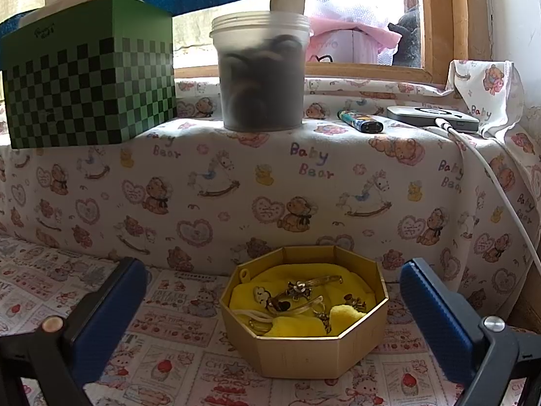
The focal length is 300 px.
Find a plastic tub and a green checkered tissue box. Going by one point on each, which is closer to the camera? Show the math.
Plastic tub: at (261, 49), depth ≈ 23.5 cm
Green checkered tissue box: at (87, 75), depth ≈ 21.1 cm
Depths: 21.1 < 23.5
Closer to the camera: green checkered tissue box
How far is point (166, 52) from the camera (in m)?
0.30
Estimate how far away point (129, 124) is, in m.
0.24
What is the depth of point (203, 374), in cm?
16.8
